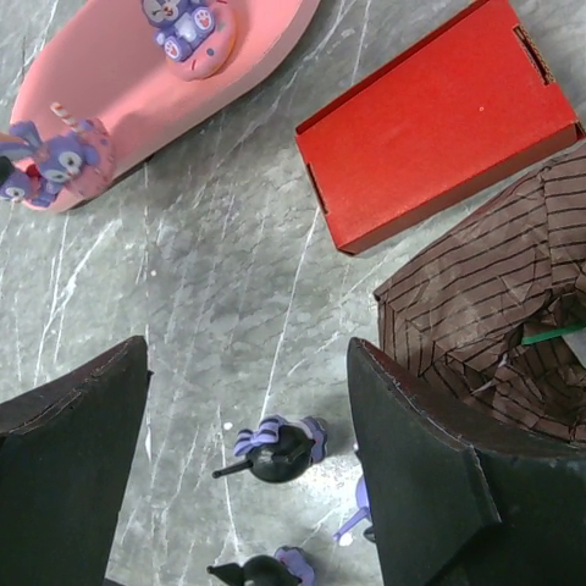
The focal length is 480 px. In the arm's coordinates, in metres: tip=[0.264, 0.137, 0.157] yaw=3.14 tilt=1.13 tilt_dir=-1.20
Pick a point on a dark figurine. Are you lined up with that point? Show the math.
Dark figurine: at (282, 448)
Going straight down, the gripper lands at: (421, 351)
Error right in the image ≈ -0.058 m
Error up in the image ≈ -0.051 m
Image right, in the arm's axes = (cos(yaw), sin(yaw)) = (cos(3.14), sin(3.14)) = (-1.000, 0.002)
Image up, in the arm's axes = (-sin(yaw), cos(yaw)) = (-0.002, -1.000)
Move = error right · image right + error up · image up = -0.058 · (-1.000, 0.002) + (-0.051) · (-0.002, -1.000) = (0.058, 0.051) m
Target = tip + move = (0.264, 0.137) + (0.058, 0.051) = (0.322, 0.188) m
Distance to move = √(0.058² + 0.051²) = 0.077 m
Lined up (within 0.02 m)? 0.077 ≥ 0.02, so no
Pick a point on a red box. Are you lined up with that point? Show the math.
Red box: at (469, 106)
Going straight down, the gripper lands at: (421, 351)
Error right in the image ≈ 0.040 m
Error up in the image ≈ 0.119 m
Image right, in the arm's axes = (cos(yaw), sin(yaw)) = (cos(3.14), sin(3.14)) = (-1.000, 0.002)
Image up, in the arm's axes = (-sin(yaw), cos(yaw)) = (-0.002, -1.000)
Move = error right · image right + error up · image up = 0.040 · (-1.000, 0.002) + 0.119 · (-0.002, -1.000) = (-0.040, -0.119) m
Target = tip + move = (0.264, 0.137) + (-0.040, -0.119) = (0.224, 0.018) m
Distance to move = √((-0.040)² + (-0.119)²) = 0.126 m
Lined up (within 0.02 m)? 0.126 ≥ 0.02, so no
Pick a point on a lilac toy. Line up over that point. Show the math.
Lilac toy: at (184, 23)
Going straight down, the gripper lands at: (421, 351)
Error right in the image ≈ -0.126 m
Error up in the image ≈ 0.218 m
Image right, in the arm's axes = (cos(yaw), sin(yaw)) = (cos(3.14), sin(3.14)) = (-1.000, 0.002)
Image up, in the arm's axes = (-sin(yaw), cos(yaw)) = (-0.002, -1.000)
Move = error right · image right + error up · image up = -0.126 · (-1.000, 0.002) + 0.218 · (-0.002, -1.000) = (0.126, -0.218) m
Target = tip + move = (0.264, 0.137) + (0.126, -0.218) = (0.390, -0.081) m
Distance to move = √(0.126² + (-0.218)²) = 0.252 m
Lined up already (within 0.02 m)? 0.252 ≥ 0.02, so no
